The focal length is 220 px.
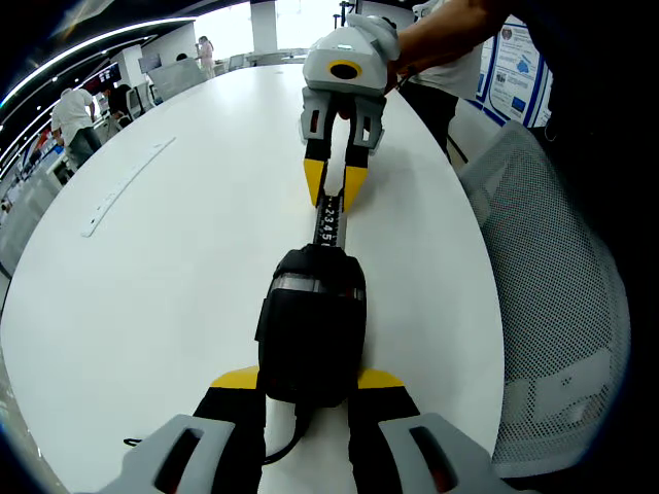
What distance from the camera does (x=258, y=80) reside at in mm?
689

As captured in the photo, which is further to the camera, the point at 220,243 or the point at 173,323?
the point at 220,243

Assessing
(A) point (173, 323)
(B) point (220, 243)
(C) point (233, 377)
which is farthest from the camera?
(B) point (220, 243)

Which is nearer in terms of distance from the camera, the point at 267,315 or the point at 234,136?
the point at 267,315

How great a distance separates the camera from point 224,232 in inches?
8.49

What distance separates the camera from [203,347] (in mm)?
153

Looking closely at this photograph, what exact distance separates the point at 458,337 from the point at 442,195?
180 millimetres

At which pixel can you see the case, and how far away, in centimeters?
(310, 325), 8.8 centimeters

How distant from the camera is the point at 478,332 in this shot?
151mm

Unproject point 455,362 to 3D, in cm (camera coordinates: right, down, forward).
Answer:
(11.3, 8.4, 14.1)

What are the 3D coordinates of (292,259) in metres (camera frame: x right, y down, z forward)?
(-0.012, 0.000, 0.099)

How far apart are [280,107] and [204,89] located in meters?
0.852

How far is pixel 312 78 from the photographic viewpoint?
0.154m

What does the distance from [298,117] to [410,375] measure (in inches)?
18.12

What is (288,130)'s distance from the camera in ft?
1.116

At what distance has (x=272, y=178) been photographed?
0.852 ft

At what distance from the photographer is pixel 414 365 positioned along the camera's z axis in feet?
0.471

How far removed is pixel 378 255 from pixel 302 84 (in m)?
0.723
